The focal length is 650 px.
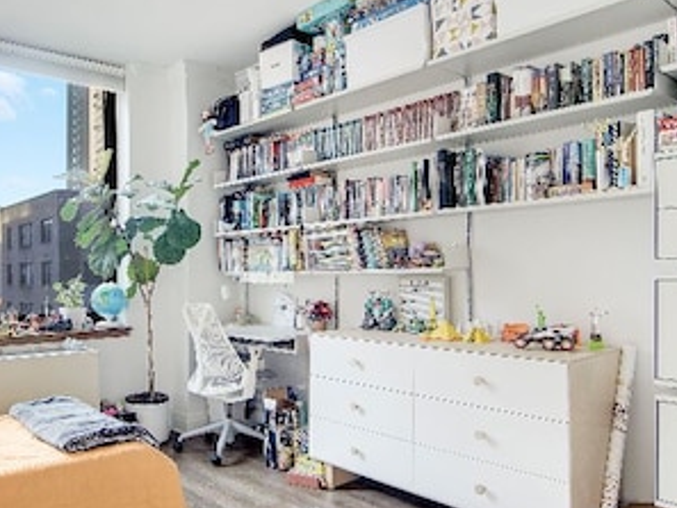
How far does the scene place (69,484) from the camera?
2.35 meters

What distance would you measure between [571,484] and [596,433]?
247mm

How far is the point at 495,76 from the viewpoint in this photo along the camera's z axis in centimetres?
304

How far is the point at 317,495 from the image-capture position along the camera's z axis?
329 centimetres

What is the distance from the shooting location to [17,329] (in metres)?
3.73

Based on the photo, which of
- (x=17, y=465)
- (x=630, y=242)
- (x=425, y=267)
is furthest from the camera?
(x=425, y=267)

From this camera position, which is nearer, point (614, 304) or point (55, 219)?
point (614, 304)

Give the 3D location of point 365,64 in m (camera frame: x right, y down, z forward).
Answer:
(0.12, -0.97, 3.37)

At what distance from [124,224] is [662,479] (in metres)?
3.08

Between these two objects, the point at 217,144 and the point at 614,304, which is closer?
the point at 614,304

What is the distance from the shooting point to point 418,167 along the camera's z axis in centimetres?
332

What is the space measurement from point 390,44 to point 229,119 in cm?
144

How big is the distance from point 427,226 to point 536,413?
1.25 meters

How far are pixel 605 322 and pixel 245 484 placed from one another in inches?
76.4

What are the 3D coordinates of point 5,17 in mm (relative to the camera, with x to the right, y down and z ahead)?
(-1888, -1347, 3410)

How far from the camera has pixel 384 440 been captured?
123 inches

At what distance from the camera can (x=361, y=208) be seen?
143 inches

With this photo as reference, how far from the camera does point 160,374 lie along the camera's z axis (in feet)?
14.5

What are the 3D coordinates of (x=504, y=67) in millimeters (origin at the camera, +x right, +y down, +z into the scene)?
(758, -885, 3229)

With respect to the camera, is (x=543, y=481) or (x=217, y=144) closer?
(x=543, y=481)

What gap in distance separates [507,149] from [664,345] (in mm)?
1195

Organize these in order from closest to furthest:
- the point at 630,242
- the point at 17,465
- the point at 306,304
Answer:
1. the point at 17,465
2. the point at 630,242
3. the point at 306,304

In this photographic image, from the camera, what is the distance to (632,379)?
284cm
